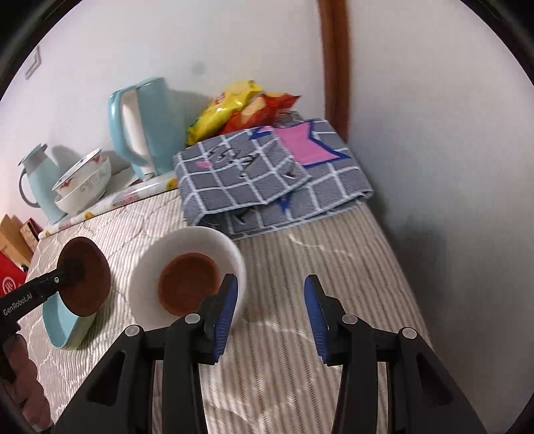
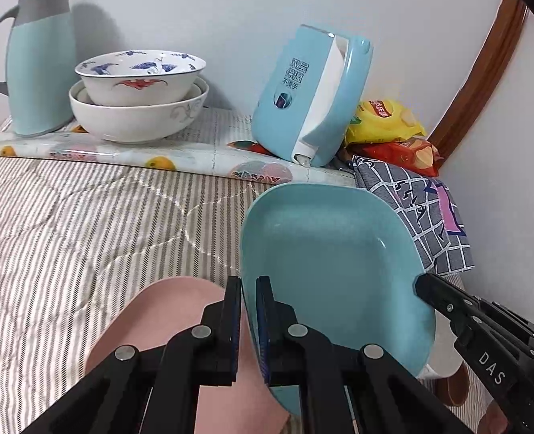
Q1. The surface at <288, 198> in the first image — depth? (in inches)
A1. 10.9 in

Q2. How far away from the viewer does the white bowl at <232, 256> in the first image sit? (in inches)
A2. 7.2 in

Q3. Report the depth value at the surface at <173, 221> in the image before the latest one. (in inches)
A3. 11.7 in

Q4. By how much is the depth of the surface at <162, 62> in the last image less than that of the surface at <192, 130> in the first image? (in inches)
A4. 2.3 in

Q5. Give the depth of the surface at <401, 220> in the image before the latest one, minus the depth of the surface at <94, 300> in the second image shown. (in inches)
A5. 7.7 in

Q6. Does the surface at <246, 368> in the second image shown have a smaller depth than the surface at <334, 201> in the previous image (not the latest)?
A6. Yes

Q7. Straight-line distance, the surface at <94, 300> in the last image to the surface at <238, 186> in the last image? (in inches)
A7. 8.2 in

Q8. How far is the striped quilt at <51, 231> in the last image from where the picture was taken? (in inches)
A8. 7.1 in

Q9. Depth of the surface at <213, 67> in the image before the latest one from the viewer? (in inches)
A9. 14.0 in

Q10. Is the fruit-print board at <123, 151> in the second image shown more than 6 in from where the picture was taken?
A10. Yes

